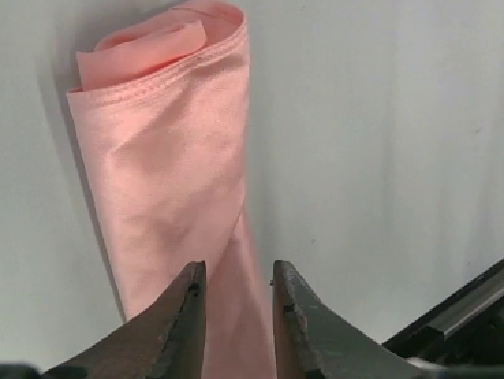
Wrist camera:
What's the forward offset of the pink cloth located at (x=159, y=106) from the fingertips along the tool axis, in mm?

100

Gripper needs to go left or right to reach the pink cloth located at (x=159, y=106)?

left

